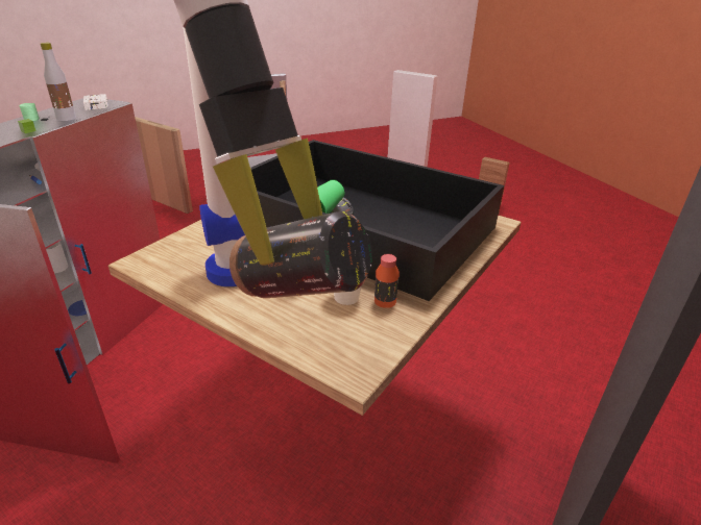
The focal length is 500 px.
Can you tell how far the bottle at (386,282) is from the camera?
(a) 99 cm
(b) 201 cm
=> (a) 99 cm
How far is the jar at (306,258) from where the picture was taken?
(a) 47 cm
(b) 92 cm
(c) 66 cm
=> (a) 47 cm
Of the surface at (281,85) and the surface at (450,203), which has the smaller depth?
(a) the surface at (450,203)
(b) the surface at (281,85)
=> (a) the surface at (450,203)
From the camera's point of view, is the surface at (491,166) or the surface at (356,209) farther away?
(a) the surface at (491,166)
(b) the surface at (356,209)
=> (a) the surface at (491,166)
